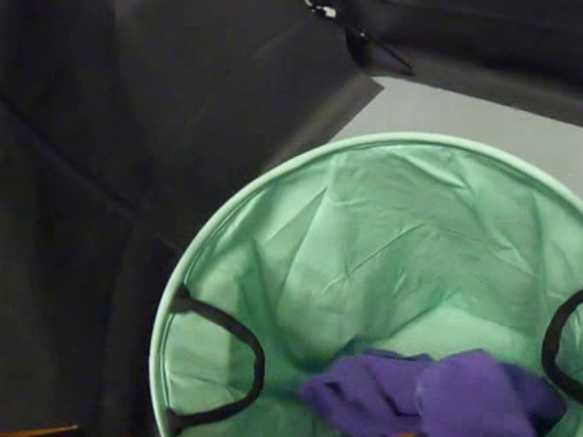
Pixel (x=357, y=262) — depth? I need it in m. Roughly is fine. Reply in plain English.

Measured from the camera, pixel (x=357, y=262) is 0.47 metres away.

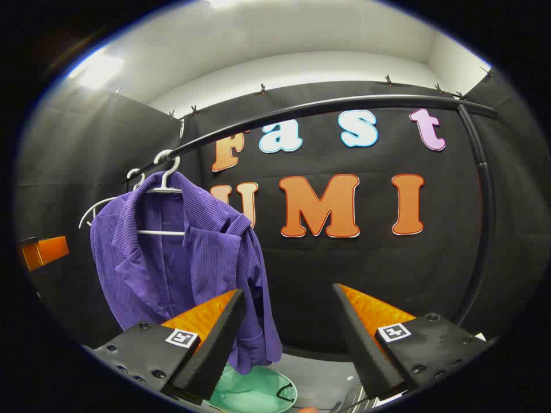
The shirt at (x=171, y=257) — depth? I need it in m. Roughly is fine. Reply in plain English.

Measured from the camera, the shirt at (x=171, y=257) is 0.37 metres away.

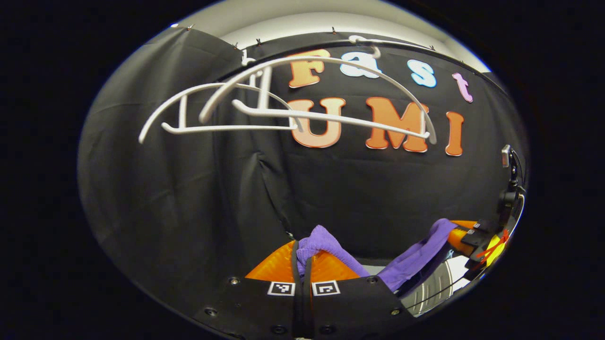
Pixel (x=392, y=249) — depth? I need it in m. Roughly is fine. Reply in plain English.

Measured from the camera, pixel (x=392, y=249) is 0.91 metres away.

